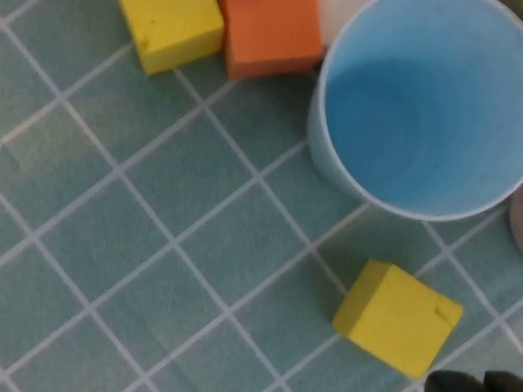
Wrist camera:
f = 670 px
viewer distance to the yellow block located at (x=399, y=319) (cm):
27.2
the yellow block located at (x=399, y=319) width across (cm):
4.4
